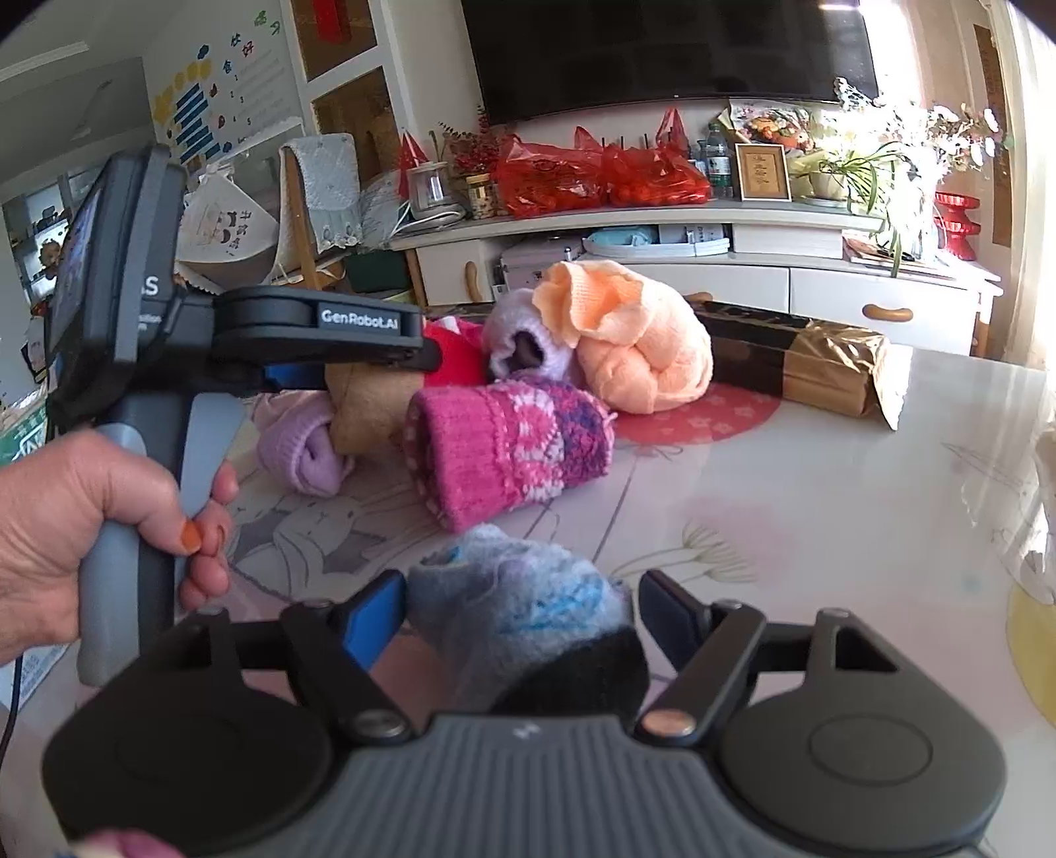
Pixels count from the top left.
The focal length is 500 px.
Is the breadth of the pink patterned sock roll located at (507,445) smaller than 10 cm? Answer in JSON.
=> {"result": true}
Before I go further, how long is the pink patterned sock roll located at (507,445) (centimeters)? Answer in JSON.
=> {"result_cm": 10.4}
